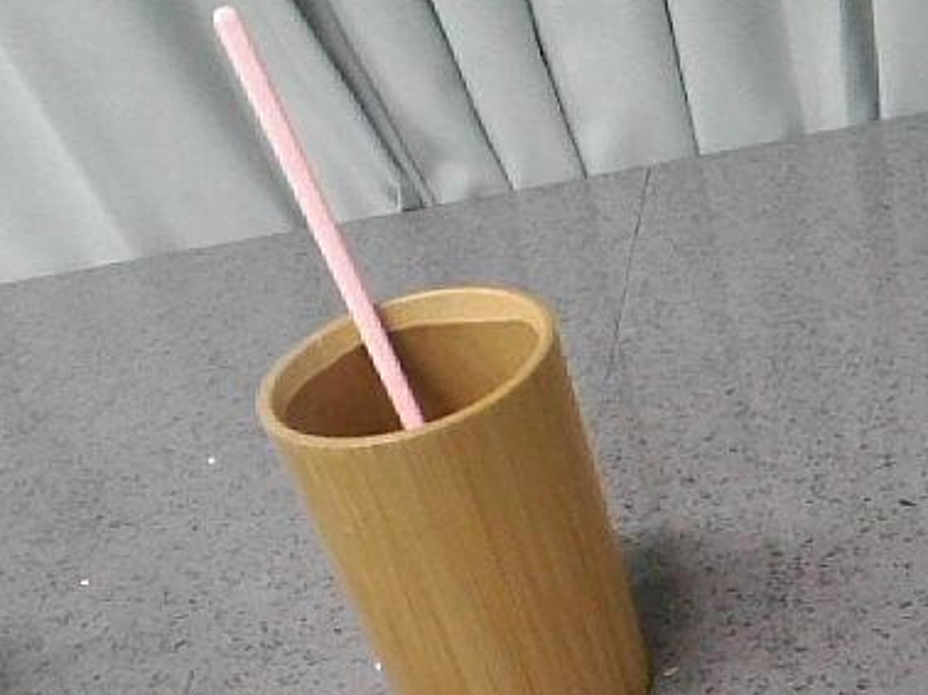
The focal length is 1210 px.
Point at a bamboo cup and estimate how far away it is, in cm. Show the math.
Location: (465, 521)
Edges: (352, 596), (597, 477)
Span in the image = sqrt((597 - 352)^2 + (596 - 477)^2) = 272 px
Actual span ≈ 7.5 cm
Depth = focal length * actual span / span in the image = 1210 * 7.5 / 272 = 33.4 cm
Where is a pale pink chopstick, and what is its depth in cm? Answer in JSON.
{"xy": [232, 30], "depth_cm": 32.2}
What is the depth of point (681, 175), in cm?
72.0
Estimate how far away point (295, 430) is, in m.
0.32
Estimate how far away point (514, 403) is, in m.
0.30
